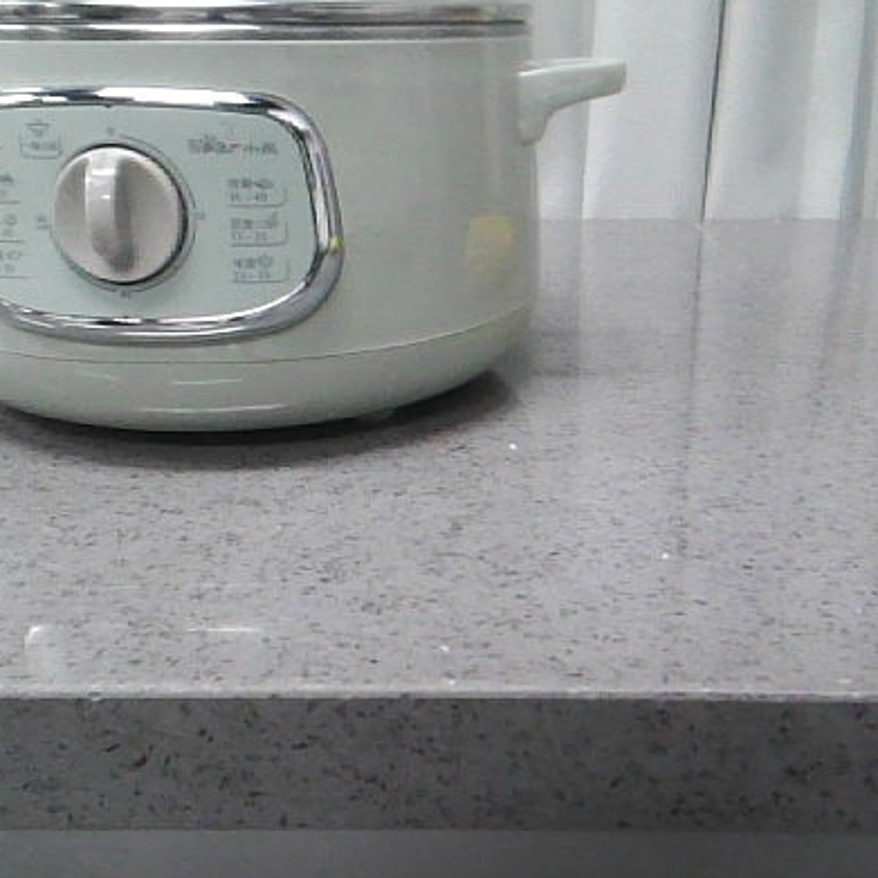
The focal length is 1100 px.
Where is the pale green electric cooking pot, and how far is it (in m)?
(160, 216), 0.324 m
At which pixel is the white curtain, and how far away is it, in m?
(728, 104), 0.801 m
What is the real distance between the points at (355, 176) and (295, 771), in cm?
18.7
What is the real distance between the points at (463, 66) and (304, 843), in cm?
24.8
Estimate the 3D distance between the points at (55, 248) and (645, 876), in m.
0.251
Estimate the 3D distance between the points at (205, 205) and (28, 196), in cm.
5.5
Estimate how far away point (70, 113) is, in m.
0.323
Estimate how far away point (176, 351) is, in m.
0.348
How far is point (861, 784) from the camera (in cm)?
25.9
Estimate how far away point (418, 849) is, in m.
0.291
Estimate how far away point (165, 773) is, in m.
0.259
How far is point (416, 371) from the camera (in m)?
0.381
